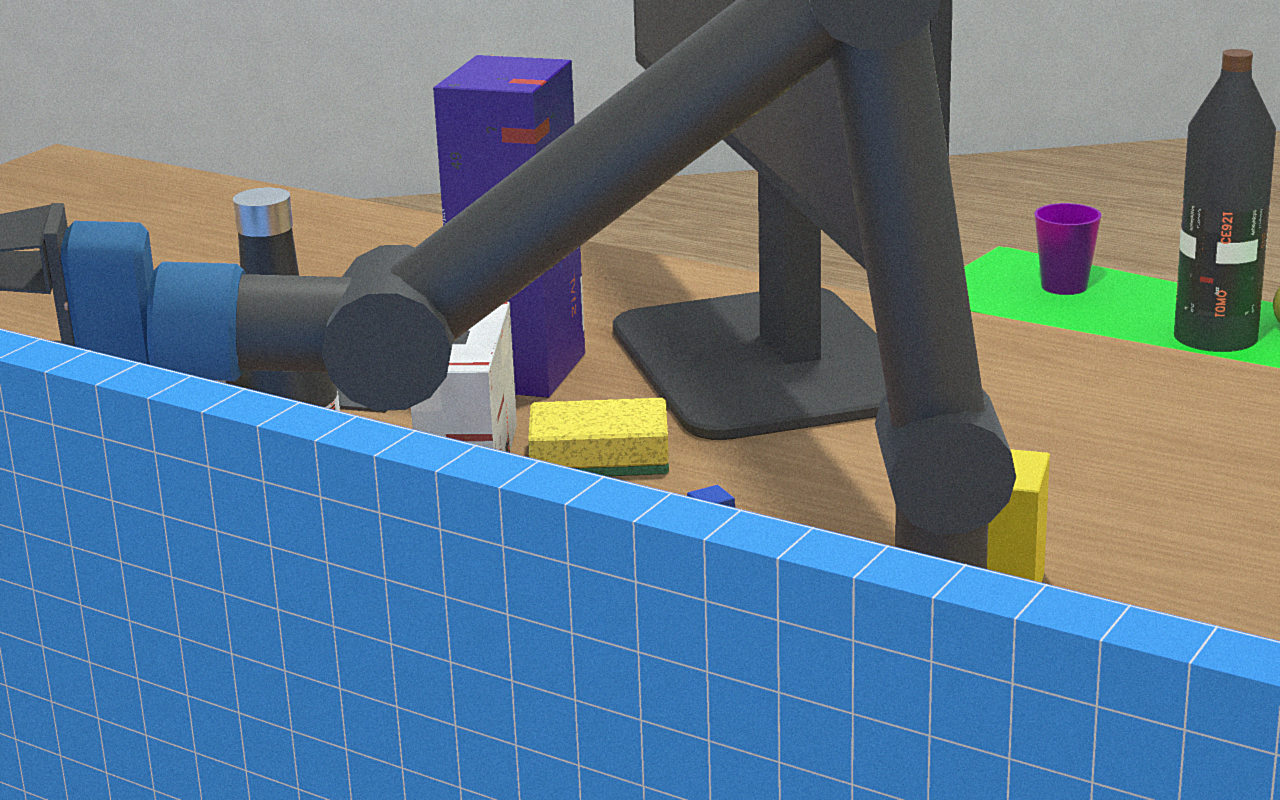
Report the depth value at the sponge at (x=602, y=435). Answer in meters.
1.38 m
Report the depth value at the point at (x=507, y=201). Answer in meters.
1.01 m
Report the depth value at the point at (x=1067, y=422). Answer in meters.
1.44 m
